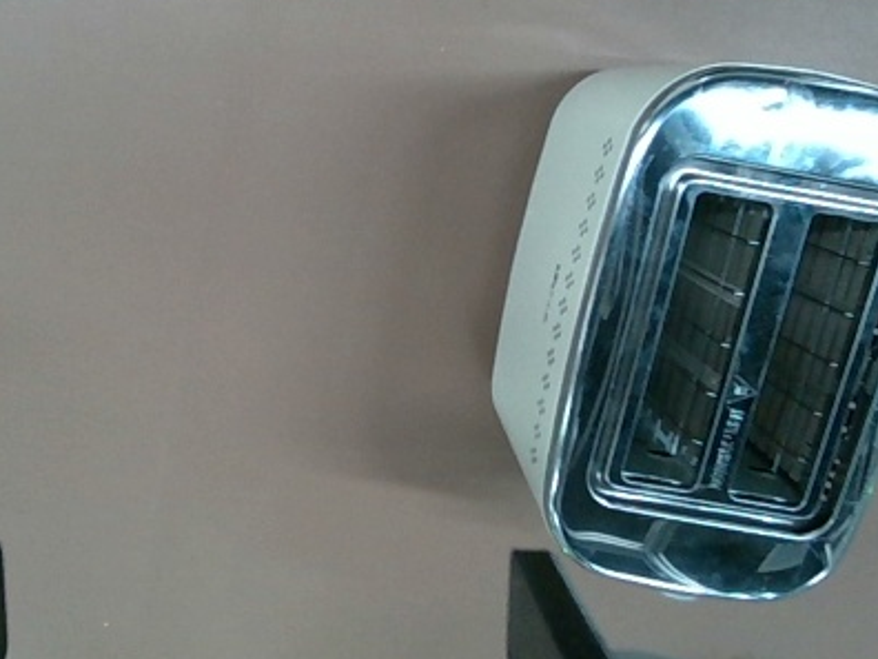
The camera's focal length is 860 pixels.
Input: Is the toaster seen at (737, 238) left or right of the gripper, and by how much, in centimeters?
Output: It comes to 20.3 centimeters to the right.
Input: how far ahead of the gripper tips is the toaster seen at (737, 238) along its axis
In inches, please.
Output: Approximately 9.1 inches.
